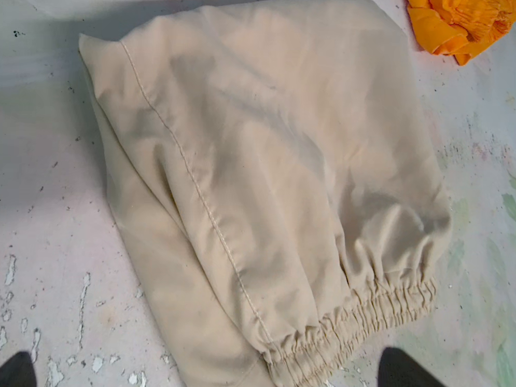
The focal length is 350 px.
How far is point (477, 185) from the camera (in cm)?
42.8
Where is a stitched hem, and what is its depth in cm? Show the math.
Position in the image: (306, 360)
Opposite edges: (273, 381), (427, 278)
Apparent size = sqrt((427 - 273)^2 + (381 - 278)^2) = 185 px
Real size ≈ 13.9 cm
Depth = focal length * real size / apparent size = 350 * 13.9 / 185 = 26.3 cm
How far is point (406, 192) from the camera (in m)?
0.304
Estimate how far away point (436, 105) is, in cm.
42.5
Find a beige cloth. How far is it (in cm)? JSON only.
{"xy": [278, 196], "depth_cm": 23.8}
